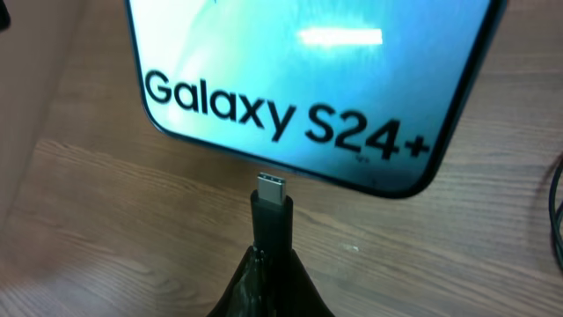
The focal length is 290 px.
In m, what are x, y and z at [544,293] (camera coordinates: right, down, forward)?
(0.265, 0.136, 0.284)

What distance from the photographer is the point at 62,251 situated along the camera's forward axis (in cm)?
56.7

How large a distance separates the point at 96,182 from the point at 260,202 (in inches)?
24.11

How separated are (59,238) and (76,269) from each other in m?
0.087

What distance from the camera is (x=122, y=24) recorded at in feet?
2.168

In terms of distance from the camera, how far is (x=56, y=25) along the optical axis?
0.704m

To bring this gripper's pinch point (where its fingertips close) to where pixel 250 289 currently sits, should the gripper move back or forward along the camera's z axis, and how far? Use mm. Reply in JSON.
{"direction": "back", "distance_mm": 30}

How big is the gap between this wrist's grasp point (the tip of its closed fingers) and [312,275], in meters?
0.307

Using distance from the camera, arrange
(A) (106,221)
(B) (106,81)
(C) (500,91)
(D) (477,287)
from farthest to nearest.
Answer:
1. (B) (106,81)
2. (A) (106,221)
3. (C) (500,91)
4. (D) (477,287)

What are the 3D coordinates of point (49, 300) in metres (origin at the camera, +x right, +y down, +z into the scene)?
(-0.446, 0.279, 0.550)

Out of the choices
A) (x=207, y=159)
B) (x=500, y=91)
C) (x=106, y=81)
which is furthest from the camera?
(x=106, y=81)

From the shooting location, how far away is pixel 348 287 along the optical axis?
353 millimetres

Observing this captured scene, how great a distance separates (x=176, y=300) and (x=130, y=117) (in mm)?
361

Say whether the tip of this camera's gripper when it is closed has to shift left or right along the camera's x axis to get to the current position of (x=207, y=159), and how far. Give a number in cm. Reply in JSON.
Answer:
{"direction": "left", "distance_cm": 12.0}

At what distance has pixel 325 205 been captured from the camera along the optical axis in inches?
15.24

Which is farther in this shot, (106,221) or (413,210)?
(106,221)

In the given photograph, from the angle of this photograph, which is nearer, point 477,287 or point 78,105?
point 477,287

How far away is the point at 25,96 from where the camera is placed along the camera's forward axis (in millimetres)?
670

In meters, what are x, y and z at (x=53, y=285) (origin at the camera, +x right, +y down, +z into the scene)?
(-0.444, 0.253, 0.556)

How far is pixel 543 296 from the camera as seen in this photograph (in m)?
0.284

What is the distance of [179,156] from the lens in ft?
1.656

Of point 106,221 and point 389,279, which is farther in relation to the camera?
point 106,221

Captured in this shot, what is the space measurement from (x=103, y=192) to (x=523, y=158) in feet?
2.197

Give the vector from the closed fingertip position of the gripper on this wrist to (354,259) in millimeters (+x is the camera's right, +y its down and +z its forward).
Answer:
(95, 93, 263)

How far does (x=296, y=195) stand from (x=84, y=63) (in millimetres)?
636

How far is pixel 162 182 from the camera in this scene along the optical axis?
50.6 centimetres

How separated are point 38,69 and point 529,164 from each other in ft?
3.155
